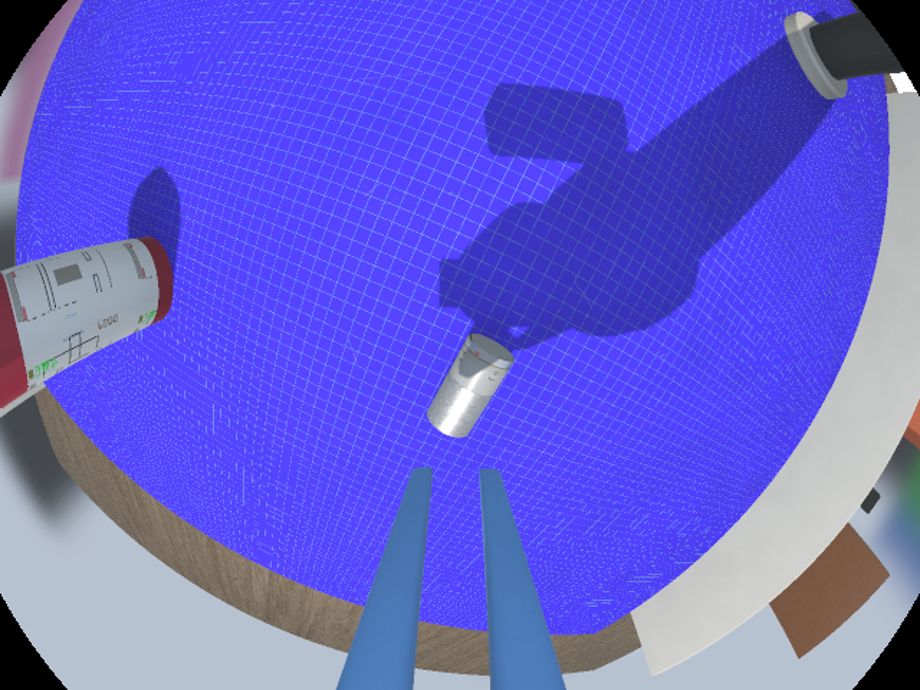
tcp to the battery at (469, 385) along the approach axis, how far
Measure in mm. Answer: Around 54 millimeters.
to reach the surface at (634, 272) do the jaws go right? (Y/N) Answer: Y.
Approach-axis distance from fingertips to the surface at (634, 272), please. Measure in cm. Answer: Around 8.0 centimeters.
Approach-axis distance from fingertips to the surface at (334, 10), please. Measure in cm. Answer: Around 8.2 centimeters.
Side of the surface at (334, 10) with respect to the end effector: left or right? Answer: Left.
